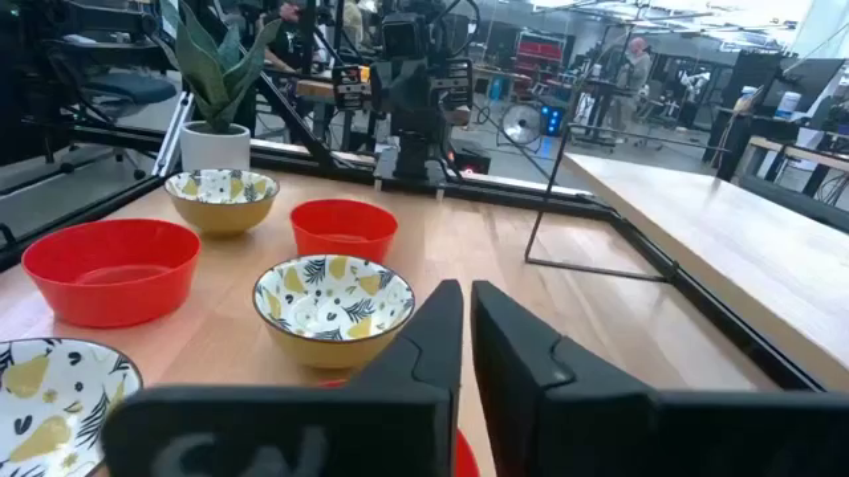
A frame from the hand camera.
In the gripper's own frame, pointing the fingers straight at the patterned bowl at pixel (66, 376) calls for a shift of 20.6 centimetres left and 9.8 centimetres down.
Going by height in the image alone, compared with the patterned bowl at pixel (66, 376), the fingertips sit higher.
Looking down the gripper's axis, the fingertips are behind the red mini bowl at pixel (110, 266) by 25.6 centimetres.
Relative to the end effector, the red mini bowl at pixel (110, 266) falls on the left.
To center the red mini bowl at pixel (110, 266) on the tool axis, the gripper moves 29.2 centimetres left and 10.3 centimetres down.
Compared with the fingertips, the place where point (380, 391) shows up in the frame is lower.
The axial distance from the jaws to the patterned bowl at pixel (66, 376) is 9.7 centimetres.
